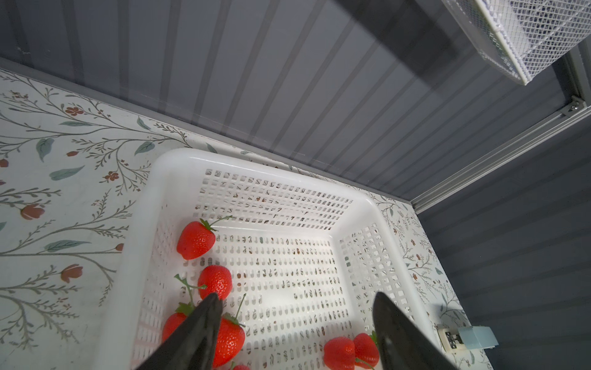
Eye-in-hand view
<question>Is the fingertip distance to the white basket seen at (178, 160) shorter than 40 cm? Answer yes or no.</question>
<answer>yes</answer>
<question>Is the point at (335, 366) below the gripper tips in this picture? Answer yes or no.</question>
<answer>yes</answer>
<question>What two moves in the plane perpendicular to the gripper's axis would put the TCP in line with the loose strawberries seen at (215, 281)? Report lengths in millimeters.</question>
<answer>left 89 mm; down 107 mm</answer>
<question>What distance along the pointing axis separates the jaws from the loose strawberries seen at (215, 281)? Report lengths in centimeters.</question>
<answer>9.9 cm</answer>
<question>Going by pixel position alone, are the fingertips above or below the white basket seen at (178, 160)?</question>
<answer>below</answer>
